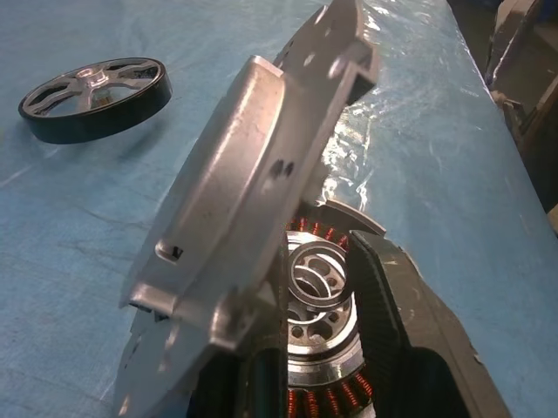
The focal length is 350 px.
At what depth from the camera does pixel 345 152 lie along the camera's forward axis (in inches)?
8.99

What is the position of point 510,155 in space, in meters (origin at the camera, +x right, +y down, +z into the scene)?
(0.169, -0.045, 0.251)

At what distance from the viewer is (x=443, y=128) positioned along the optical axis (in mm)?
264

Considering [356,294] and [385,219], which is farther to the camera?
[385,219]

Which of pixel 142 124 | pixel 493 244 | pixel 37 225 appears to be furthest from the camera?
pixel 142 124

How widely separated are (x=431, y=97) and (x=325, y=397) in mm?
280

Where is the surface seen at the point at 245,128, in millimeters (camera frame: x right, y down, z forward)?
(-6, -16, 62)

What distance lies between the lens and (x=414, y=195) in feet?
0.669

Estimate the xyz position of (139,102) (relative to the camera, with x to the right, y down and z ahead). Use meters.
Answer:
(-0.078, -0.062, 0.185)

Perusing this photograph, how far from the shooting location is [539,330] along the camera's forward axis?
152mm

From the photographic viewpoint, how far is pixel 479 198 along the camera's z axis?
21.0 cm

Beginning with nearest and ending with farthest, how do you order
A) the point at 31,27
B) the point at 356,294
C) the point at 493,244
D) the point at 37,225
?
the point at 356,294, the point at 37,225, the point at 493,244, the point at 31,27

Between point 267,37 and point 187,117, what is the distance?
0.170 metres

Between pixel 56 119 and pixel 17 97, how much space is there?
0.089m

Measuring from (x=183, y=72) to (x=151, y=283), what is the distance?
0.254 metres

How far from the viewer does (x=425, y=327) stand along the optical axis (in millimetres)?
62

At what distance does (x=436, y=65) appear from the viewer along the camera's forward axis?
0.354 metres

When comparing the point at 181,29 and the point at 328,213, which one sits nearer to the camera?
the point at 328,213

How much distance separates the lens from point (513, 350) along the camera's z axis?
0.143 m

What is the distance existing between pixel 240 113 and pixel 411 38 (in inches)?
16.55

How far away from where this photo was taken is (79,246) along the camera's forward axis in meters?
0.152

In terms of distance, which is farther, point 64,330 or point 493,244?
point 493,244

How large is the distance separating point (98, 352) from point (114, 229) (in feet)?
0.192
